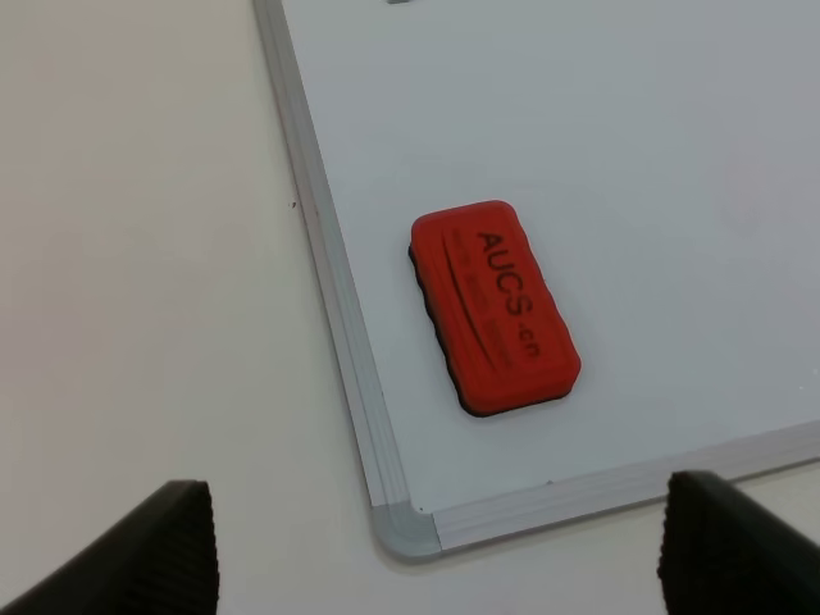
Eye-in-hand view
Q: how far is the eraser in front of gripper along the direction its pointing
[cm] Tell me briefly.
A: About 23cm, forward only.
Q: left or right for the eraser
Tell me briefly.
A: Right.
